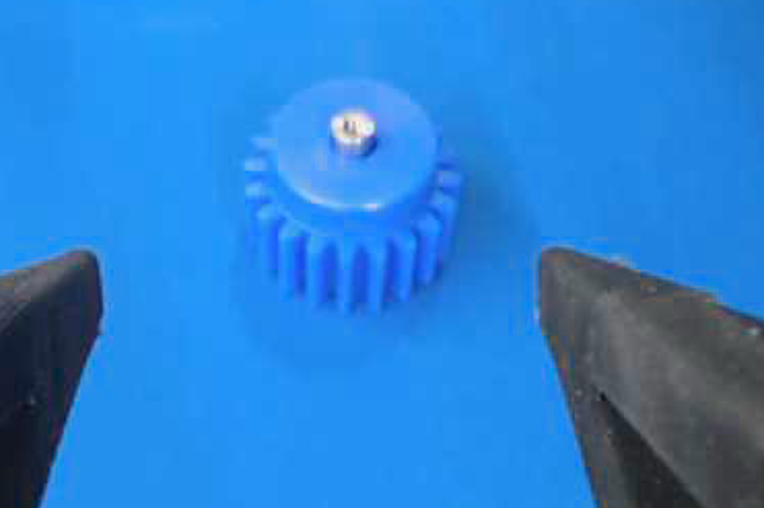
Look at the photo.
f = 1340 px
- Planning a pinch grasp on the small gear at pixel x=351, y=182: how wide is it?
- 6.4 cm
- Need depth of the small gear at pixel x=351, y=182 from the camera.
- 37.9 cm
